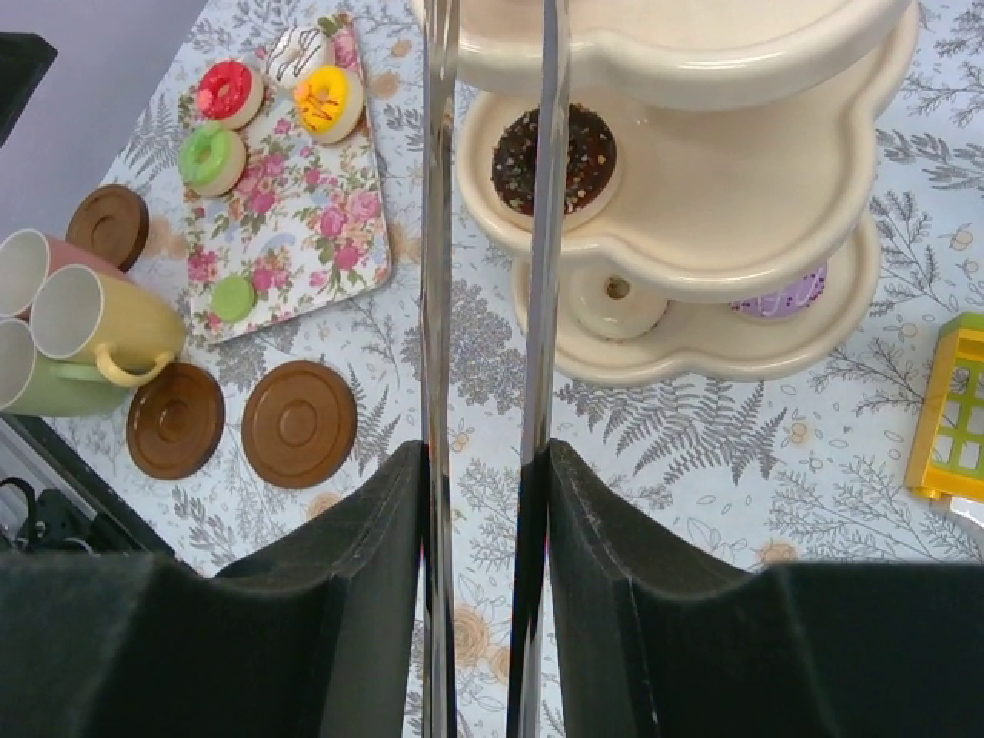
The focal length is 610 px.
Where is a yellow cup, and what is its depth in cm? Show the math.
Location: (97, 319)
Opposite edges: (93, 362), (126, 282)
Apparent size = √((126 - 93)² + (362 - 282)²) = 87 px
Actual size ≈ 7.5 cm
Distance = focal length · actual size / apparent size = 610 · 7.5 / 87 = 52.6 cm
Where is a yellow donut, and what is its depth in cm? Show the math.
Location: (323, 96)
Opposite edges: (301, 121), (347, 75)
Apparent size = √((347 - 301)² + (121 - 75)²) = 65 px
Actual size ≈ 5.8 cm
Distance = focal length · actual size / apparent size = 610 · 5.8 / 65 = 54.4 cm
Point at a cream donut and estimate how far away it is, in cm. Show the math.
Location: (302, 49)
Opposite edges: (265, 73), (326, 35)
Apparent size = √((326 - 265)² + (73 - 35)²) = 72 px
Actual size ≈ 6.9 cm
Distance = focal length · actual size / apparent size = 610 · 6.9 / 72 = 58.5 cm
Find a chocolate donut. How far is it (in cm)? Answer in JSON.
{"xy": [592, 152], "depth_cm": 30.4}
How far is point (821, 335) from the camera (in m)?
0.392
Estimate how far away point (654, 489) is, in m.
0.419
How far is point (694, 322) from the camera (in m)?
0.422
